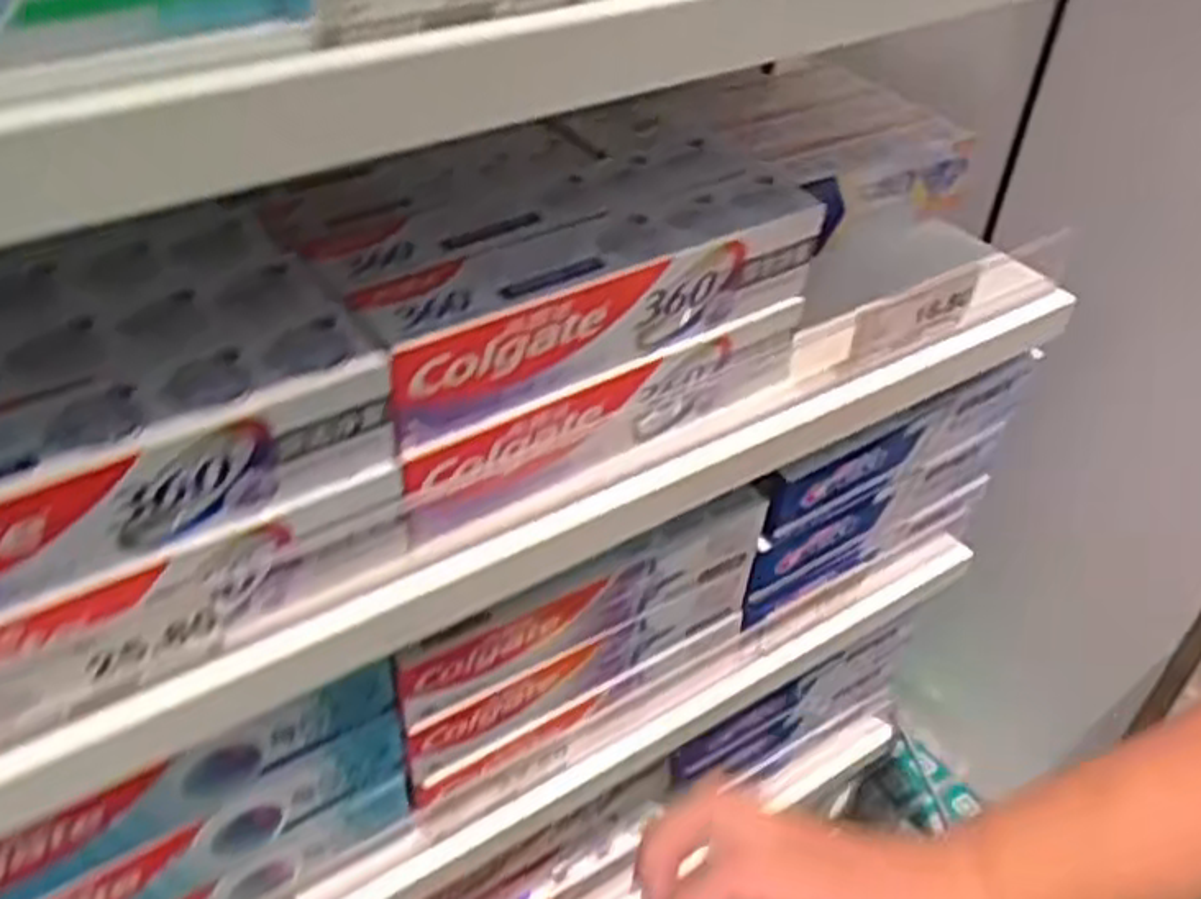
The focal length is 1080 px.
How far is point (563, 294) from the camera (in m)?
0.45
